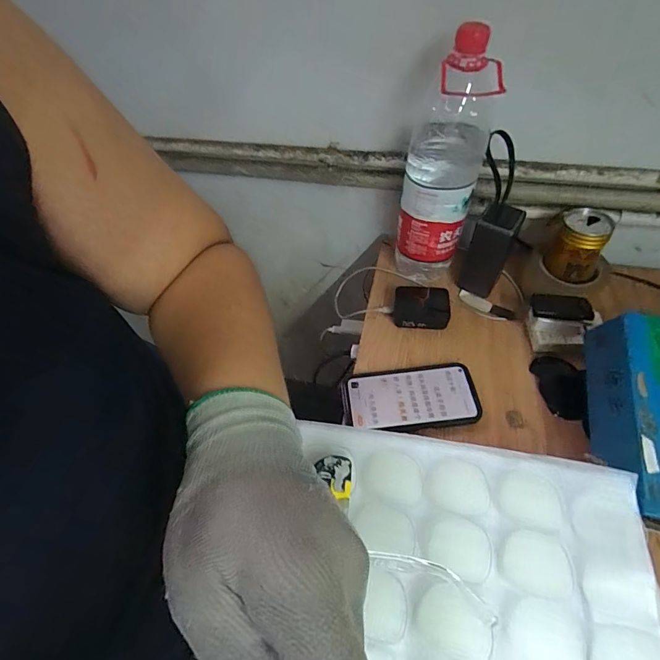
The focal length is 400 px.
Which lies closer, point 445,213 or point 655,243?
point 445,213

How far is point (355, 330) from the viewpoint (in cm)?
67.3

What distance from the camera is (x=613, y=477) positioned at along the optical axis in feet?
1.099

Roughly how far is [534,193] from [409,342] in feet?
0.898

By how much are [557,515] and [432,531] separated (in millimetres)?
102

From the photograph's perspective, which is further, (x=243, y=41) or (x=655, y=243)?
(x=655, y=243)

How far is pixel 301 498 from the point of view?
162mm

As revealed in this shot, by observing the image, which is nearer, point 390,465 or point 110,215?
point 110,215

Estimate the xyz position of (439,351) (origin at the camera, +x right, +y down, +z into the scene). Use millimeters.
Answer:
(154, 31, 558)

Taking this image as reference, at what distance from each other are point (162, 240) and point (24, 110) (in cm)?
9.6

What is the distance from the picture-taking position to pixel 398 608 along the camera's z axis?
29.6 centimetres

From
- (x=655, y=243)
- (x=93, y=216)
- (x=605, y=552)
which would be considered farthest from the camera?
(x=655, y=243)

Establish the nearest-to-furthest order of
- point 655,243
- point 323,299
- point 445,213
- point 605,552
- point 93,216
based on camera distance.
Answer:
1. point 93,216
2. point 605,552
3. point 445,213
4. point 655,243
5. point 323,299

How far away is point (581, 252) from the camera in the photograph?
506mm

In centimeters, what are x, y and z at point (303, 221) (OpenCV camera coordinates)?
(-4.6, -19.1, 69.8)

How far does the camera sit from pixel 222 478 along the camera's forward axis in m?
0.166

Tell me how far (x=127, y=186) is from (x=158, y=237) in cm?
3.6

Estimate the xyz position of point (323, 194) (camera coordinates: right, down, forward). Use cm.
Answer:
(-1.0, -21.2, 61.9)

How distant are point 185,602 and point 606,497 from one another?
33.8 cm

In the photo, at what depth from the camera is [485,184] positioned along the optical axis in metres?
0.550

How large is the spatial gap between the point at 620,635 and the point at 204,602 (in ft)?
1.002

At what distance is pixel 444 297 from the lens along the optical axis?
0.578 meters

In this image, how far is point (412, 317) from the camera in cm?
57.1
